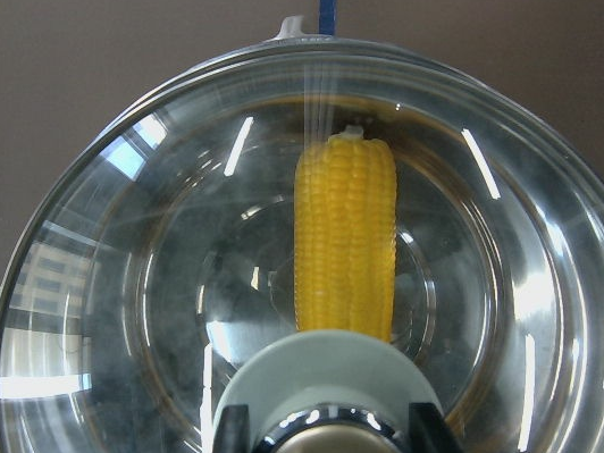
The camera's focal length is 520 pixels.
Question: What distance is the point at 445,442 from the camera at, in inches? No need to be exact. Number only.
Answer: 5

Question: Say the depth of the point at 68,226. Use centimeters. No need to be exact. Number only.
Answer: 20

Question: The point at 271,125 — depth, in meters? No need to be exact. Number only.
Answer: 0.23

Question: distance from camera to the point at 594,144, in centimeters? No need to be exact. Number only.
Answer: 33

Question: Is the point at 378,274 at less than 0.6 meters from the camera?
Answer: Yes

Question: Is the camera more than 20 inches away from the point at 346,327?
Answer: No

